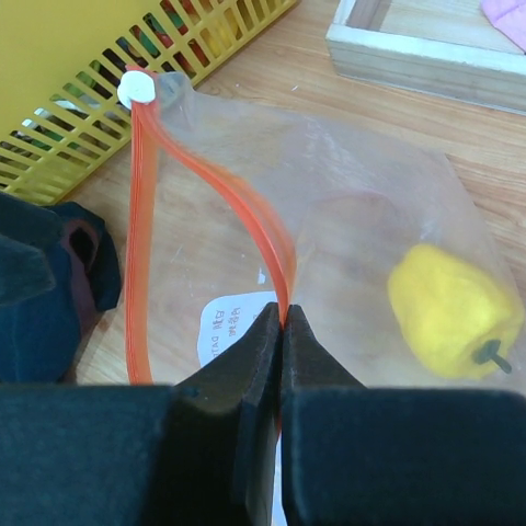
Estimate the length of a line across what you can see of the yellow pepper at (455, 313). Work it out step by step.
True size ≈ 7.2 cm
Edge pixels: (427, 367), (479, 269)
Apparent size = √((479 - 427)² + (367 - 269)²) = 111 px
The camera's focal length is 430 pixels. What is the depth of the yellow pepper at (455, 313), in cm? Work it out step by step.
Distance = focal length · true size / apparent size = 430 · 7.2 / 111 = 27.9 cm
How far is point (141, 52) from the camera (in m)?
0.375
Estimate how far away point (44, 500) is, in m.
0.028
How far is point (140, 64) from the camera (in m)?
0.391
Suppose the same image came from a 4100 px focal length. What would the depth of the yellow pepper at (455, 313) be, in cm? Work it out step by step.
Distance = focal length · true size / apparent size = 4100 · 7.2 / 111 = 265.9 cm
